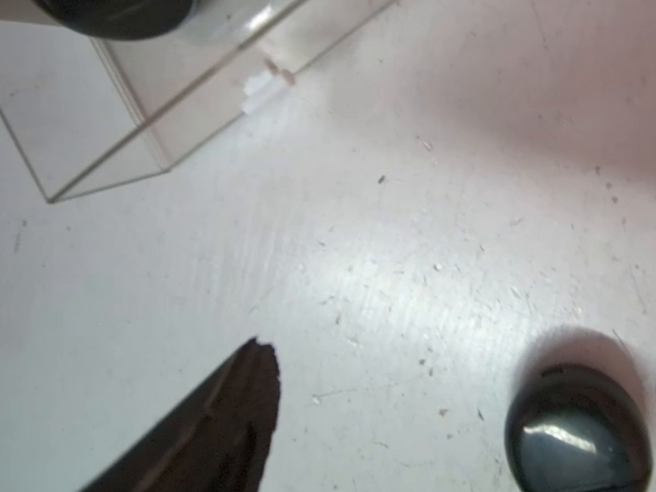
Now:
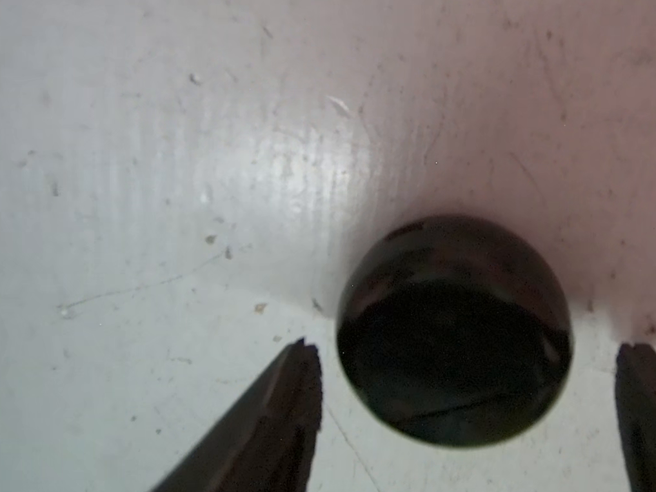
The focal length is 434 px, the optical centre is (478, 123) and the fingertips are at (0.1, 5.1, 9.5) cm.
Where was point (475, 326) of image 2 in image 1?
[592, 439]
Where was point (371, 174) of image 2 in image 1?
[528, 332]
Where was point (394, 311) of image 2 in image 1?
[543, 422]
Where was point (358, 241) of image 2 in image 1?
[515, 374]
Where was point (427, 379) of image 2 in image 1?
[561, 472]
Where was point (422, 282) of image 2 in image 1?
[560, 407]
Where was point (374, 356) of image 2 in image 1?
[527, 451]
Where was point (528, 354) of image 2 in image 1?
[624, 462]
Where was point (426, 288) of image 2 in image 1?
[562, 411]
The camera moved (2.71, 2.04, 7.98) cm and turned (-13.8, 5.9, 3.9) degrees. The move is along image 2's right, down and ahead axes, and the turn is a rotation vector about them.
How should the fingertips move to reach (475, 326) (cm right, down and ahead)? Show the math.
In image 1: (592, 439)
Lens distortion: small
Corrected for the turn = (592, 439) rotated by (13.8, -5.9, -3.9) degrees = (549, 290)
Shift in x = 549 - 475 = 74 px
Pixels from centre = 549 - 478 = 71 px
Depth = (focal length * move right - pixels from centre * move ahead) / shift = (434 * 2.71 - 71 * 7.98) / 74 = (1176.14 - 566.58) / 74 = 609.56 / 74 = 8.2 cm
Right of the camera ≈ 0.0 cm
Down from the camera ≈ 3.6 cm
Offset = (right, down, depth) - fingertips = (0.0, 3.6, 8.2) - (0.1, 5.1, 9.5) = (-0.1, -1.5, -1.3) cm
Between the fingers? no
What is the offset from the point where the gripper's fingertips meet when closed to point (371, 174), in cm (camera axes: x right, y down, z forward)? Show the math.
In image 1: (528, 332)
Lens distortion: small
Corrected for the turn = (528, 332) rotated by (13.8, -5.9, -3.9) degrees = (490, 212)
Shift in x = 490 - 371 = 119 px
Pixels from centre = 490 - 478 = 12 px
Depth = (focal length * move right - pixels from centre * move ahead) / shift = (434 * 2.71 - 12 * 7.98) / 119 = (1176.14 - 95.76) / 119 = 1080.38 / 119 = 9.1 cm
Right of the camera = (x - centre x) * depth / focal length = (371 - 478) * 9.1 / 434 = -2.2 cm
Down from the camera = (y - centre y) * depth / focal length = (174 - 123) * 9.1 / 434 = 1.1 cm
Offset = (right, down, depth) - fingertips = (-2.2, 1.1, 9.1) - (0.1, 5.1, 9.5) = (-2.3, -4.0, -0.4) cm
Between the fingers? no
